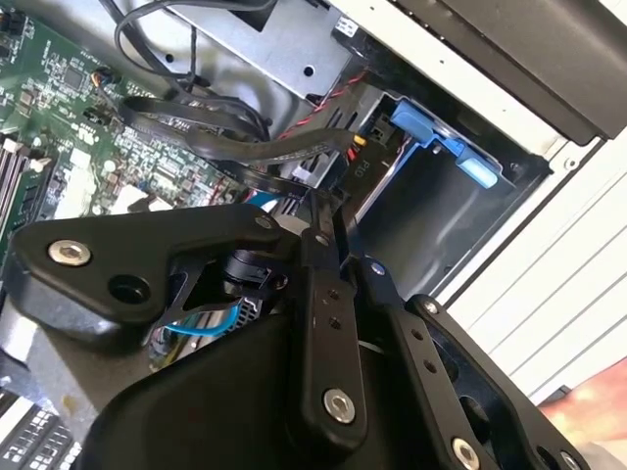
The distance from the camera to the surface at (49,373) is 66 mm.
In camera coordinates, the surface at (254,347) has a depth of 79 mm.
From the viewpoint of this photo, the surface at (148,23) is 266 mm away.
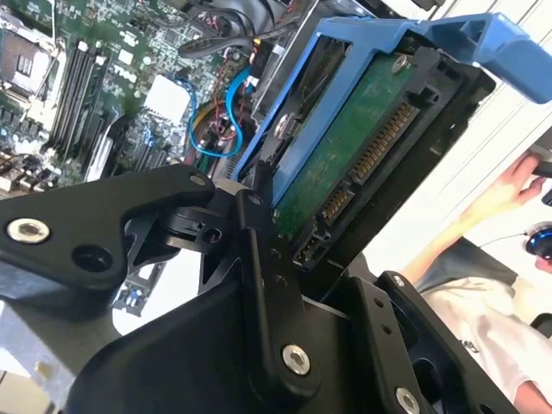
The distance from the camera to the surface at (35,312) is 61 mm.
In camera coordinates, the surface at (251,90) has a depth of 345 mm.
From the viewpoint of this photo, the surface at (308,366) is 65 mm away.
